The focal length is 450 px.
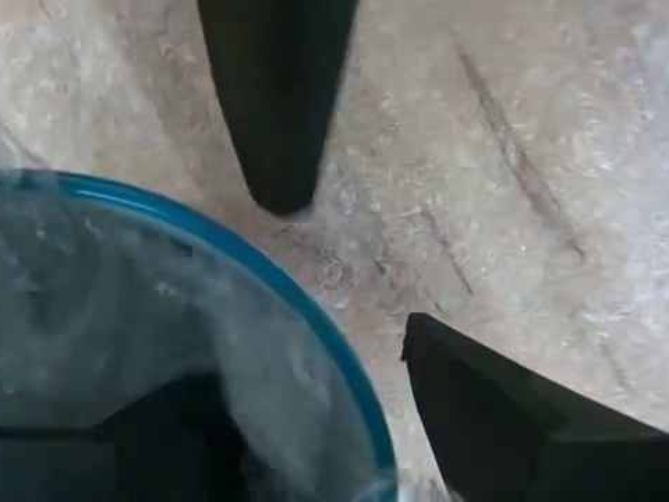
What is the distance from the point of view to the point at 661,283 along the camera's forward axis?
19.0 cm

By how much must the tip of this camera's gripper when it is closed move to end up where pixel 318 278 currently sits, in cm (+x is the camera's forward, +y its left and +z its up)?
(5.4, 0.6, 0.9)

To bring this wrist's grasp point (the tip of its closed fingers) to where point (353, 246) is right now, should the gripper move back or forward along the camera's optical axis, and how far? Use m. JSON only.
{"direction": "forward", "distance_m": 0.056}

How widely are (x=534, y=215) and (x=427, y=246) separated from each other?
4.3cm

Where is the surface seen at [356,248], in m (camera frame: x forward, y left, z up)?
(0.166, -0.007, 0.001)

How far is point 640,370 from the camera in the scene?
0.191 metres

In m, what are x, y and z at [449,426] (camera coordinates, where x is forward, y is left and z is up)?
(0.085, -0.021, -0.032)

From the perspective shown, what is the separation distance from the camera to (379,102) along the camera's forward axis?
0.534ft

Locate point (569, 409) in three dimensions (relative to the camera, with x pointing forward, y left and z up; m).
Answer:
(0.065, -0.032, -0.022)

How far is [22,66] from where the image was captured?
0.457 feet

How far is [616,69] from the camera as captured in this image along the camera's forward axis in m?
0.178

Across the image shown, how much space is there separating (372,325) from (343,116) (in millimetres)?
76

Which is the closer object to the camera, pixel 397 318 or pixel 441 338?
pixel 441 338

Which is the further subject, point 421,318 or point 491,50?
point 491,50

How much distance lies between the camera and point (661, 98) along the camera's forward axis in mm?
182

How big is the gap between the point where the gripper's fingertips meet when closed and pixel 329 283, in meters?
0.056

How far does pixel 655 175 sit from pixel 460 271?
85 mm

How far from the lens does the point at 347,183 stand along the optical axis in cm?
16.3

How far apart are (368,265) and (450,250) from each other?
0.032 meters

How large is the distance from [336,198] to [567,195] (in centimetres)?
8.9

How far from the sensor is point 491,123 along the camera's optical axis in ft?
0.561

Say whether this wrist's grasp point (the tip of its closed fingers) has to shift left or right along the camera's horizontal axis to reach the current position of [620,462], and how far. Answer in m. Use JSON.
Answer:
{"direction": "right", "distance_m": 0.029}

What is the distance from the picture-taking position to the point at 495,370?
0.253ft

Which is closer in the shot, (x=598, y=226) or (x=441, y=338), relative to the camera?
(x=441, y=338)

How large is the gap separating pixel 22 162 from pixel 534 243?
0.185 metres
